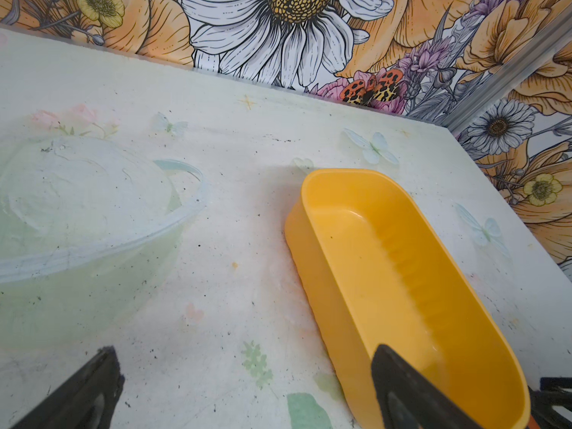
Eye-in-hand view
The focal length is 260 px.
I need to move sideways to line up with the yellow-orange bin at (387, 288), and the move is 171 millimeters to the right.
The yellow-orange bin at (387, 288) lies ahead of the gripper tips, along the gripper axis, by 177 millimeters.
